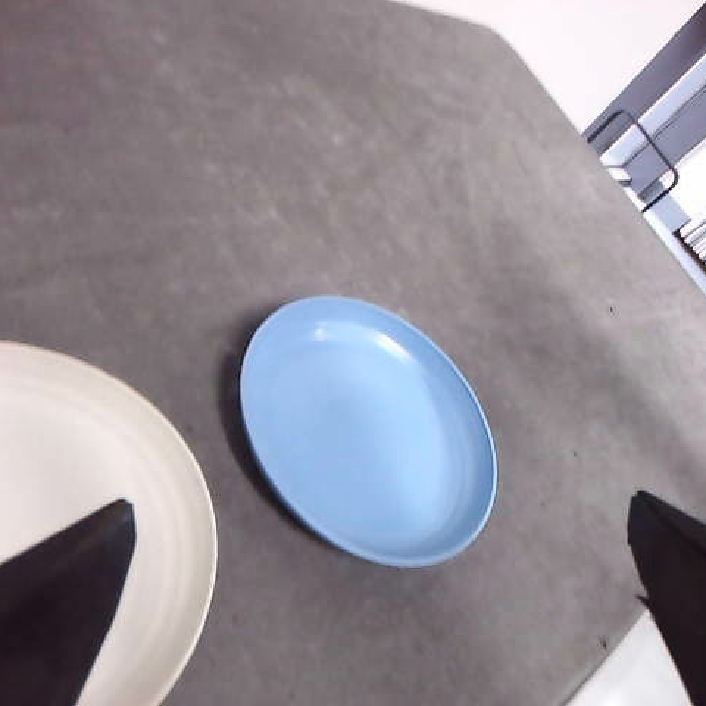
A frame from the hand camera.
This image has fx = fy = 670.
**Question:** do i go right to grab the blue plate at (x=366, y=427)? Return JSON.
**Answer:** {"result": false}

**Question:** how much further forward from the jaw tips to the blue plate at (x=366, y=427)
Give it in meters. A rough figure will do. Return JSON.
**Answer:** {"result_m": 0.31}

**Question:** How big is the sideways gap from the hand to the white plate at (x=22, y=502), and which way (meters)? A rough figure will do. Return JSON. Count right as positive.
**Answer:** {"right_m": -0.17}

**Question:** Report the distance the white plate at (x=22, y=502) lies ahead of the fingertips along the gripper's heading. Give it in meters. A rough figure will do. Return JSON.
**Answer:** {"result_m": 0.17}

